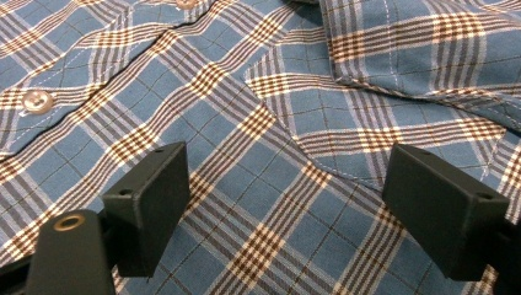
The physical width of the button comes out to 0.5 inches.
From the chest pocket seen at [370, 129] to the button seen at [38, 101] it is 5.8 inches.
